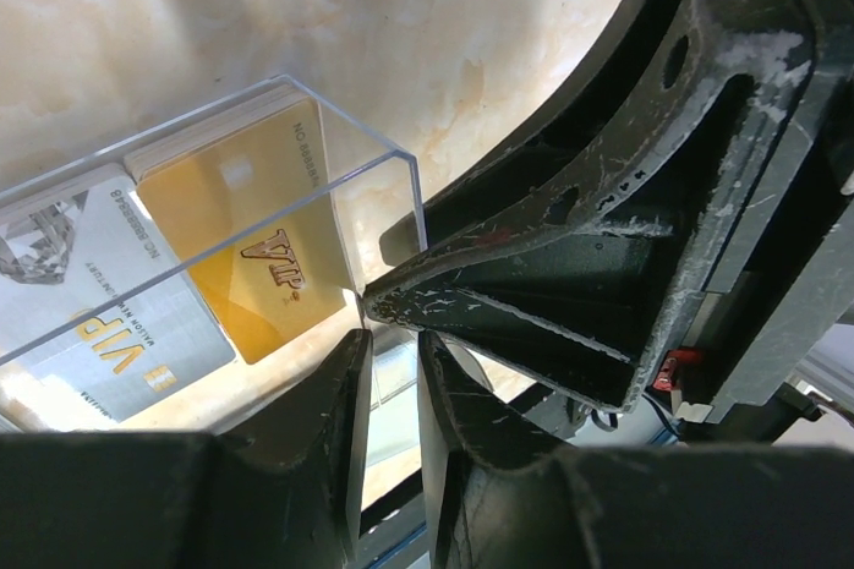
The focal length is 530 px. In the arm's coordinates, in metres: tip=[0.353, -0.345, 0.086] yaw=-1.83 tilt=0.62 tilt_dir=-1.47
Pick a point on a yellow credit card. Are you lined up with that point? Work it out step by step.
Yellow credit card: at (271, 282)
Spot straight below the gripper: (309, 257)
Error right in the image ≈ -0.015 m
Error up in the image ≈ -0.005 m
Image right, in the arm's axes = (cos(yaw), sin(yaw)) = (cos(-1.83), sin(-1.83)) = (-0.256, -0.967)
Image up, in the arm's axes = (-sin(yaw), cos(yaw)) = (0.967, -0.256)
Move = error right × image right + error up × image up = -0.015 × (-0.256, -0.967) + (-0.005) × (0.967, -0.256) = (-0.001, 0.016) m
Goal = tip + move = (0.353, -0.345) + (-0.001, 0.016) = (0.352, -0.329) m
Length of the move = √((-0.001)² + 0.016²) = 0.016 m
Lined up (within 0.02 m)? 0.016 < 0.02, so yes
